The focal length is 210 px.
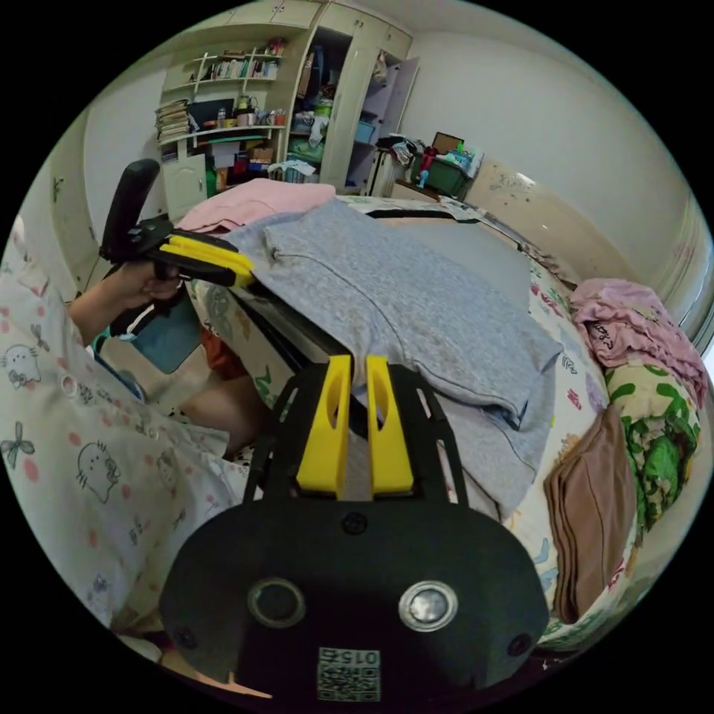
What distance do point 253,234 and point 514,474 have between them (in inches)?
22.32

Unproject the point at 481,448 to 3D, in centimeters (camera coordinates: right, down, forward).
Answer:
(14.0, 9.6, 20.5)

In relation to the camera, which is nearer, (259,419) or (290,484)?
(290,484)

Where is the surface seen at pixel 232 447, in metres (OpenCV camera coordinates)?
(-0.292, 0.194, 0.416)

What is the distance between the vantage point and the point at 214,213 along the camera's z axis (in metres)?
0.377

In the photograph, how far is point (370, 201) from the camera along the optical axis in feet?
2.669

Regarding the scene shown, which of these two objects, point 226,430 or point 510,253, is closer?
point 226,430

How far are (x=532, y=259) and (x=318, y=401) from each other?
1.766m

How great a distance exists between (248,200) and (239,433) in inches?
22.89

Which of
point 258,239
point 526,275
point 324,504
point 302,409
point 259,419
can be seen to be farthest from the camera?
point 526,275

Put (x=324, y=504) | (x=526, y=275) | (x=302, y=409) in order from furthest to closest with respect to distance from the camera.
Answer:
(x=526, y=275), (x=302, y=409), (x=324, y=504)

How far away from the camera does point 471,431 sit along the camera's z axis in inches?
8.42

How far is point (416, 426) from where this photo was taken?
78mm

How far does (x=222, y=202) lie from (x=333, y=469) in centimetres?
69.5

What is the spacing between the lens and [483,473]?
0.620 feet

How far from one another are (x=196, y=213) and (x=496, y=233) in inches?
71.85

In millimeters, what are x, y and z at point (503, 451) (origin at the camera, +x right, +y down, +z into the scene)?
(176, 107, 208)

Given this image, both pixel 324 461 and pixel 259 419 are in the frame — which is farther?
pixel 259 419

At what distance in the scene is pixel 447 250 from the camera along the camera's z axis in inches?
20.70

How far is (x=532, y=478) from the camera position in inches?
7.53

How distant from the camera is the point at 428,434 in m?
0.075

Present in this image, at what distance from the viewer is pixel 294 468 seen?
0.209 ft

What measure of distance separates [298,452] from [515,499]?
267mm
